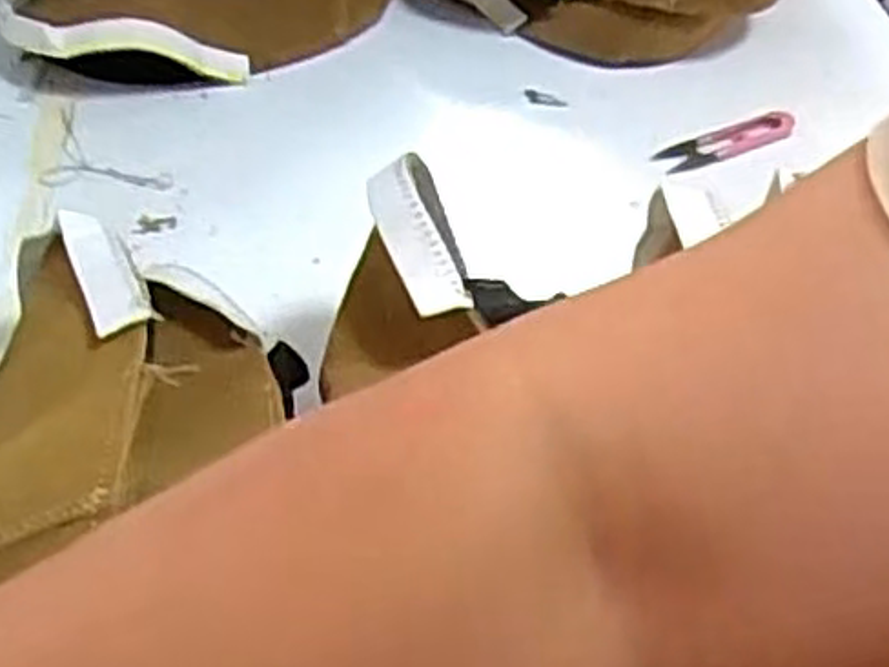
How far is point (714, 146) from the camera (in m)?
0.705
